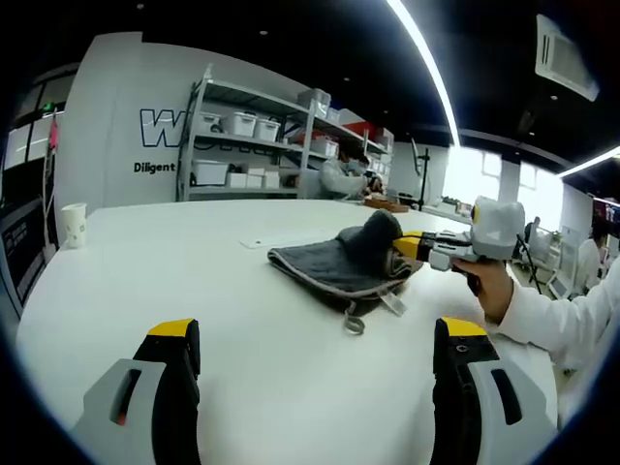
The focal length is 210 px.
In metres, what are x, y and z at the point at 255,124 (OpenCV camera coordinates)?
(-0.664, -1.215, 2.045)

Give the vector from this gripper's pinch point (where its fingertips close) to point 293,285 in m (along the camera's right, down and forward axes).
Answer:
(-0.027, 0.027, 0.163)

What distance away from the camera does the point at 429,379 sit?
0.130m

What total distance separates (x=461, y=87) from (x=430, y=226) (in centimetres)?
340.3

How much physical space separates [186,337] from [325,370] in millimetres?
122

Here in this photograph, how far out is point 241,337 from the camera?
0.561 ft

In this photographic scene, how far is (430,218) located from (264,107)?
7.998ft

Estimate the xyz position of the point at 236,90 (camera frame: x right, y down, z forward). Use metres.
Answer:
(-0.836, -1.532, 1.735)

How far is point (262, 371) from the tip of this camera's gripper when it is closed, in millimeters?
77

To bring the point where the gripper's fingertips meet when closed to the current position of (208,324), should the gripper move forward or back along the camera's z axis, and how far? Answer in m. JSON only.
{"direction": "forward", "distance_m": 0.053}

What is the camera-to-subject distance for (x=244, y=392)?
11.2 cm

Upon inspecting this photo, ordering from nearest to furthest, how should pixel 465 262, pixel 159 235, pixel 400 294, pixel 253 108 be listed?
pixel 465 262, pixel 400 294, pixel 159 235, pixel 253 108

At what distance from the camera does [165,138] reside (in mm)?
1751

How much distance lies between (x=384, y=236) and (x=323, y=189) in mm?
1571

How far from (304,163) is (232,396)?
2717 mm

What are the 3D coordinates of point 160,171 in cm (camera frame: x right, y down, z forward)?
(-180.6, -70.0, 184.8)

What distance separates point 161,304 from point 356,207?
1.240m

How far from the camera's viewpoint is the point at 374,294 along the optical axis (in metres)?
0.256

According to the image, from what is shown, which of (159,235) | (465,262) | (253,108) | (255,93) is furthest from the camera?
(253,108)

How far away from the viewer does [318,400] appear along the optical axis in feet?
0.380

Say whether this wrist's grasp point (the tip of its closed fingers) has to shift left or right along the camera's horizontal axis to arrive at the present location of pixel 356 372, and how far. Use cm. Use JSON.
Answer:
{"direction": "right", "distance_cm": 4.1}

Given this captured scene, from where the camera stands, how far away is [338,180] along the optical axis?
1642 millimetres

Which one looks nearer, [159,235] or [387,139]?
[159,235]

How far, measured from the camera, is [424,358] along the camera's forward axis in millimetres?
158

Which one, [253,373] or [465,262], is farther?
[465,262]

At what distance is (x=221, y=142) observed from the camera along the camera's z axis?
7.566ft

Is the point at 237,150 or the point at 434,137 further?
the point at 434,137
